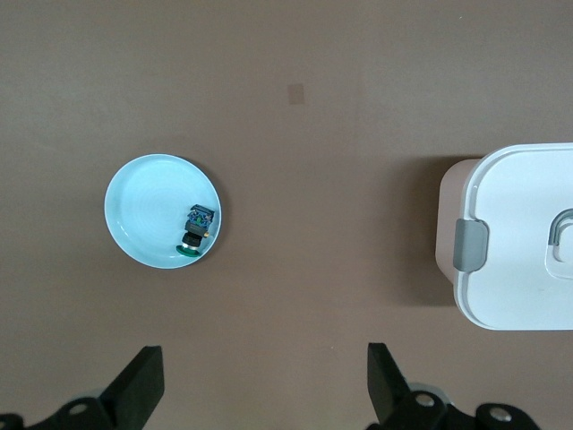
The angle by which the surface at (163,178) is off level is 3°.
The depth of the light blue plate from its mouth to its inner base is 0.014 meters.
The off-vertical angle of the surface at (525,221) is 89°.
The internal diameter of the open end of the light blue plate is 0.174 meters.
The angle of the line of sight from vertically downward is 11°.
